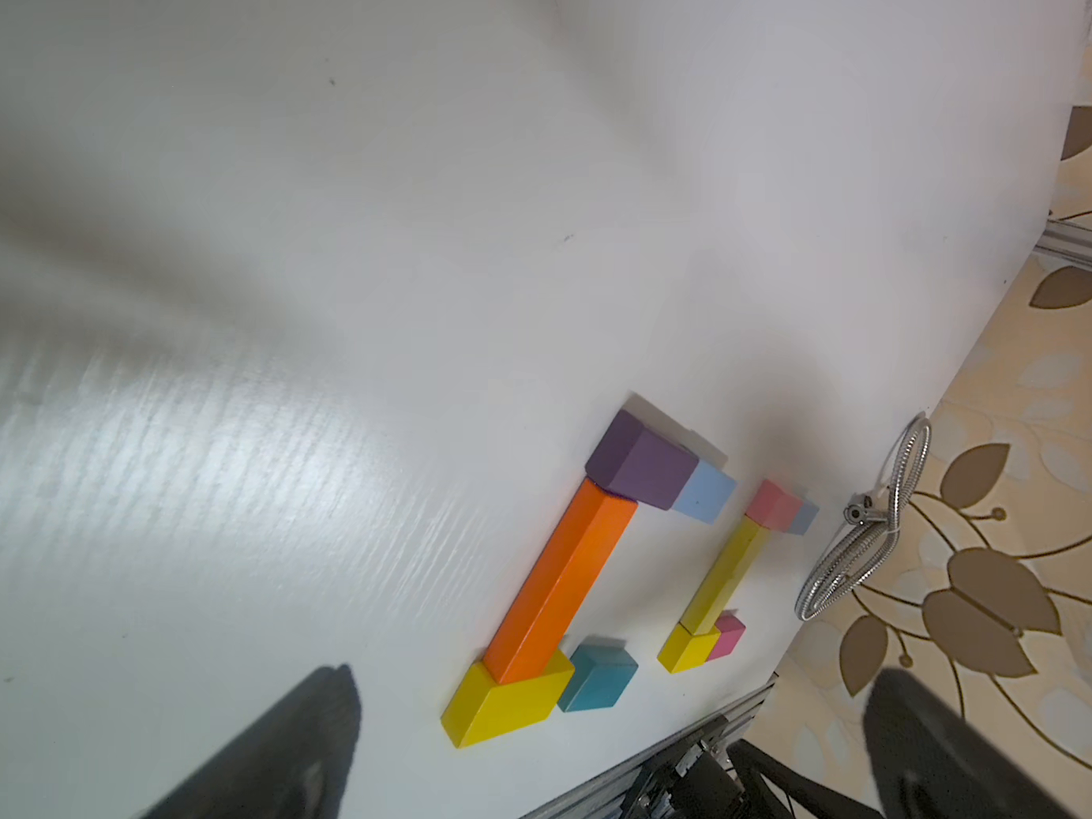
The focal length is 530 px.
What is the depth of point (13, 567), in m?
0.104
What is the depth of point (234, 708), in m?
0.154
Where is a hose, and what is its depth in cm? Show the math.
Position in the image: (836, 576)
Edge pixels: (825, 608), (929, 421)
Apparent size = √((929 - 825)² + (608 - 421)²) = 214 px
Actual size ≈ 26.9 cm
Distance = focal length · actual size / apparent size = 530 · 26.9 / 214 = 66.6 cm
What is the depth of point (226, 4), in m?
0.091
